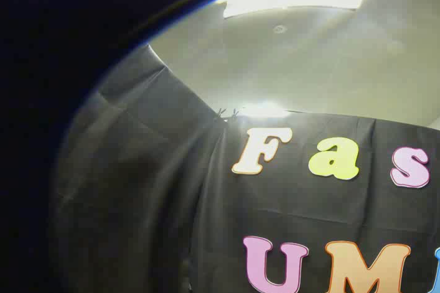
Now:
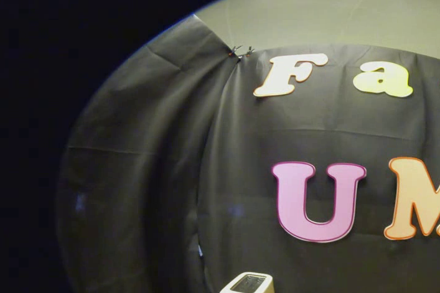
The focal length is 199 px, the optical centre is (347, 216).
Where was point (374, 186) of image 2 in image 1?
[316, 262]
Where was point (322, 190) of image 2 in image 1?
[278, 260]
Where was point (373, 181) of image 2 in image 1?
[314, 258]
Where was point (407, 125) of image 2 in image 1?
[348, 209]
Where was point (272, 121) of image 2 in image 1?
[244, 199]
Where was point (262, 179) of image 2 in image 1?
[237, 244]
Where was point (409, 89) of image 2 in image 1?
[355, 170]
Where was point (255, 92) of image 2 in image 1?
[233, 168]
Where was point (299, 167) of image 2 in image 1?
[261, 241]
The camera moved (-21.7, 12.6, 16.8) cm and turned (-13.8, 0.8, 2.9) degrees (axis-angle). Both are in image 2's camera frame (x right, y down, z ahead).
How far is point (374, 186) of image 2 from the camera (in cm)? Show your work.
Same point in image 1: (316, 262)
Lens distortion: too large to triangulate
Depth ≈ 63.0 cm
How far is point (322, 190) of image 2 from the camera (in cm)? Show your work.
Same point in image 1: (278, 260)
Lens distortion: too large to triangulate
Depth ≈ 63.1 cm
